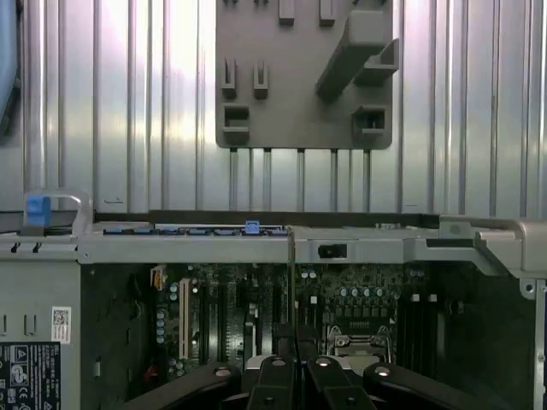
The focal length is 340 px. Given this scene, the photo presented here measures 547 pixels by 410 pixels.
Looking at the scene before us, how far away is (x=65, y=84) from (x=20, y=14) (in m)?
0.089

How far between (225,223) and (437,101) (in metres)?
0.293

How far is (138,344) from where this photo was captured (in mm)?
345

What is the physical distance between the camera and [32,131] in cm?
38.7

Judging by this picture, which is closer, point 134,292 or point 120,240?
point 120,240

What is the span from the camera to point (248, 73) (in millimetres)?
389

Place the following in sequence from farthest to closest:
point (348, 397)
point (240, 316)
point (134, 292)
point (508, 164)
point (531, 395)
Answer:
point (508, 164)
point (240, 316)
point (134, 292)
point (531, 395)
point (348, 397)

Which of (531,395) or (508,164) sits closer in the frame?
(531,395)

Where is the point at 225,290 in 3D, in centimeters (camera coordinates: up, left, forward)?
(-9.0, 5.2, 37.8)

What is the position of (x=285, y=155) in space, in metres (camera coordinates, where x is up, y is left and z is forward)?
(0.064, -0.016, 0.400)

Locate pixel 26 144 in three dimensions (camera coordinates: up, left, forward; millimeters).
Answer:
(75, 284, 387)

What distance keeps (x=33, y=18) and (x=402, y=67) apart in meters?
0.434

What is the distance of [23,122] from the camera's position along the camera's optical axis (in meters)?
0.386

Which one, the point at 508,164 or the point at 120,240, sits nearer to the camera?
the point at 120,240

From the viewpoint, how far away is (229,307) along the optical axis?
14.96 inches

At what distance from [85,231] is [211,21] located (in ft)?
0.935

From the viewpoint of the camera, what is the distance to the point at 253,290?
38.1cm

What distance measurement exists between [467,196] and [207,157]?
31.7cm

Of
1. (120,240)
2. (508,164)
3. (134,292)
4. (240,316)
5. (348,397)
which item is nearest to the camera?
(348,397)

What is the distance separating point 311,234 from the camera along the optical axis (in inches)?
10.38

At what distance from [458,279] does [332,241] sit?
0.660 ft

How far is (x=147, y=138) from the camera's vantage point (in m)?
0.393

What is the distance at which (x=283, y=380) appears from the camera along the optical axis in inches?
4.03
